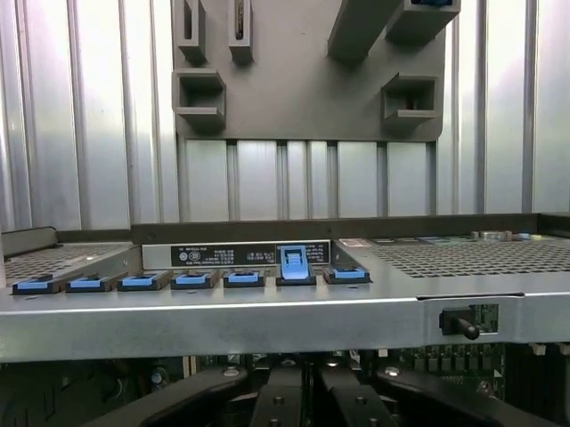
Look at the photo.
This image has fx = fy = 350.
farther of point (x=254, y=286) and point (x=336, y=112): point (x=336, y=112)
